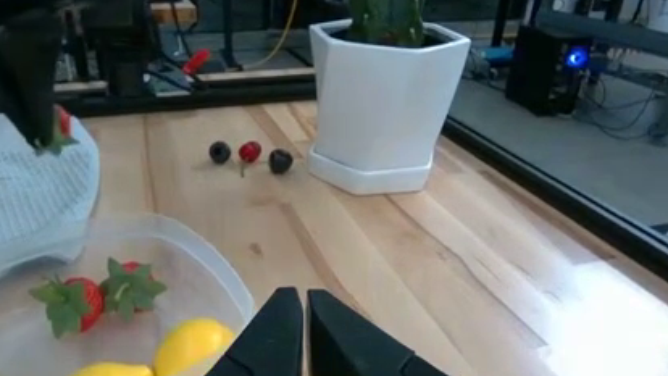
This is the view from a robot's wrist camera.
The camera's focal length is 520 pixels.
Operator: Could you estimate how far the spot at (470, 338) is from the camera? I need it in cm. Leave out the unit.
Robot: 32.6
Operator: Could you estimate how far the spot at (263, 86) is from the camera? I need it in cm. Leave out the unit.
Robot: 72.2
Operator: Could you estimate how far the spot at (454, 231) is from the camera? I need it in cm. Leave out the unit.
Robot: 43.4
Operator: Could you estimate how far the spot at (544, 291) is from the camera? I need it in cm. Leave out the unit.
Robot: 37.3
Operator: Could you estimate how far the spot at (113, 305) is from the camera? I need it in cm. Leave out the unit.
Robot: 30.2
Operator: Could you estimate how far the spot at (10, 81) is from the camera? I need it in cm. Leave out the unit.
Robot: 29.7
